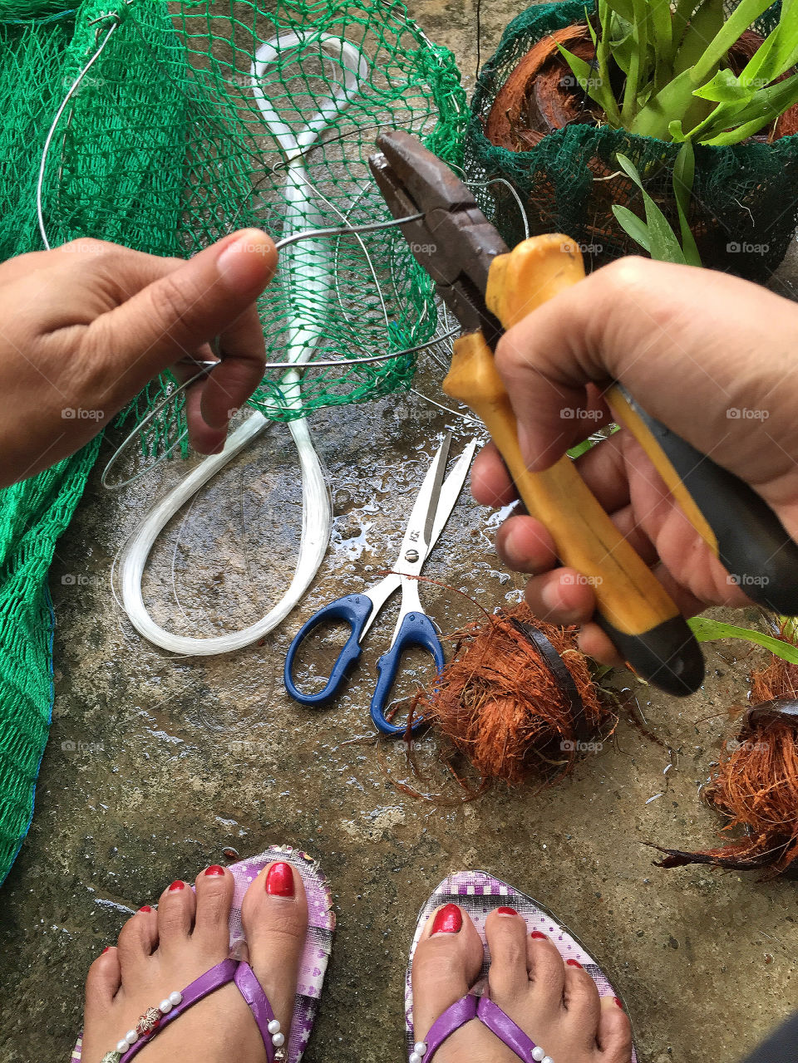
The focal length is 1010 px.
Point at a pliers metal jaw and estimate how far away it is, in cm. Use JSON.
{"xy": [441, 227], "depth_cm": 32.3}
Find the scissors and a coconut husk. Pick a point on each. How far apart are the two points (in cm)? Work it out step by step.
Scissors: at (380, 595), depth ≈ 45.5 cm
Coconut husk: at (519, 698), depth ≈ 40.3 cm
Gap in the image plane ≈ 6.8 cm
Depth gap = 45.5 - 40.3 = 5.2 cm
Straight-line distance = √(gap in the image plane² + depth gap²) = √(6.8² + 5.2²) = 8.6 cm
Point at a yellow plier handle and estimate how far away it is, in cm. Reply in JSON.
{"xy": [565, 486], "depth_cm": 33.7}
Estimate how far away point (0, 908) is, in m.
0.425
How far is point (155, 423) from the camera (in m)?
0.498
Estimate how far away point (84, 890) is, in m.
0.428
